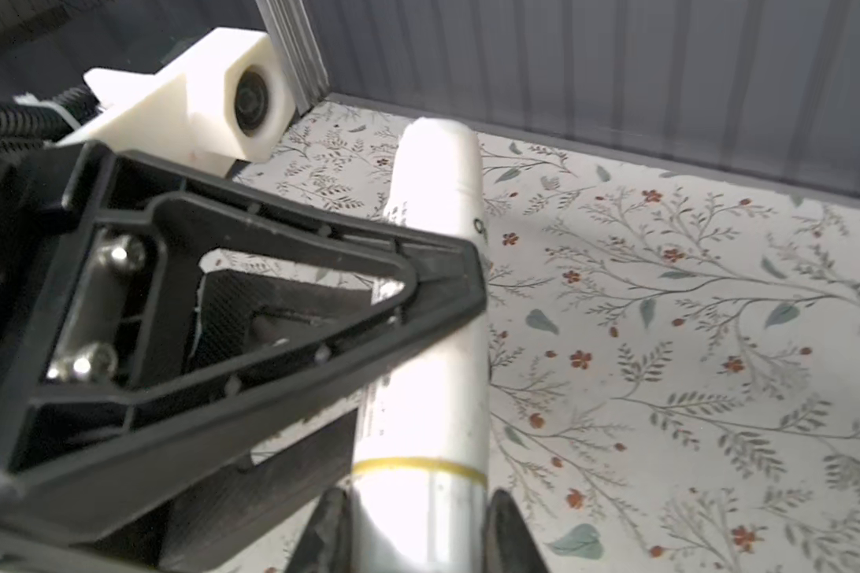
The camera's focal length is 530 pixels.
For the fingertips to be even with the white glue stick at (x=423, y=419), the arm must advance 0.6 centimetres.
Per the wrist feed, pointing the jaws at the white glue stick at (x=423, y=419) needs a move up.
